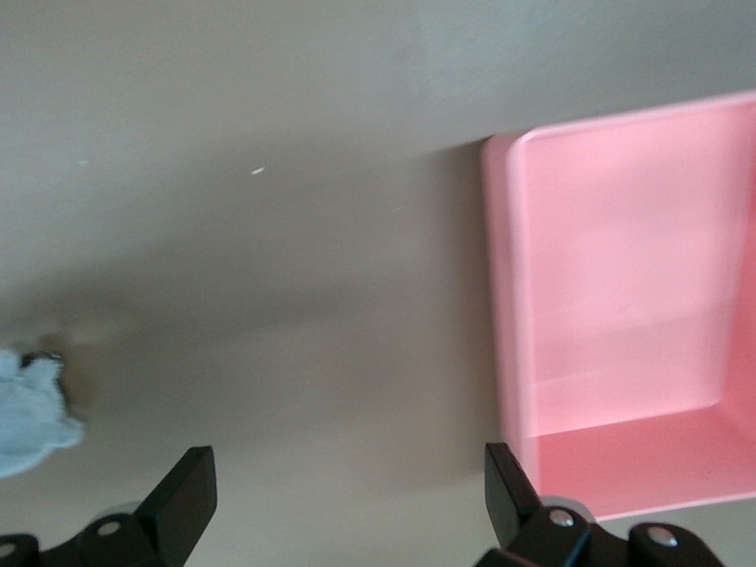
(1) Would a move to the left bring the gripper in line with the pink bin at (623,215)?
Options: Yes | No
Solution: No
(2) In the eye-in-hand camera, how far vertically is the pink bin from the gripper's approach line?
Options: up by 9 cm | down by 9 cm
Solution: up by 9 cm
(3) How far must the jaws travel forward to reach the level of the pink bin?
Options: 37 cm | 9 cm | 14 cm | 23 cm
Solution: 23 cm
